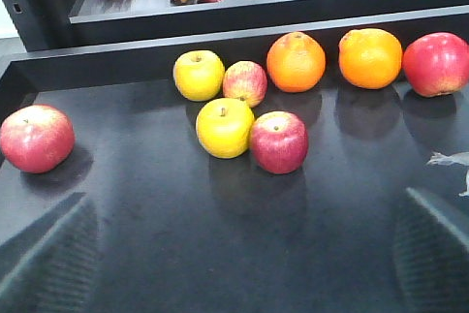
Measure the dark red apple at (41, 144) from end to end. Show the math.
Actual size ≈ 9.2 cm
Edges: (18, 109), (56, 166)
Apparent size = √((56 − 18)² + (166 − 109)²) = 69 px
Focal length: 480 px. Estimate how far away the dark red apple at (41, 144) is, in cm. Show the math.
Depth = focal length × actual size / apparent size = 480 × 9.2 / 69 = 64.0 cm
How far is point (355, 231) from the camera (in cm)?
54.9
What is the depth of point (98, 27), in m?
0.87
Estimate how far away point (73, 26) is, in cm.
86.1
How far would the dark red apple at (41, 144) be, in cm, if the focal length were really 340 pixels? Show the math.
Depth = focal length × actual size / apparent size = 340 × 9.2 / 69 = 45.3 cm
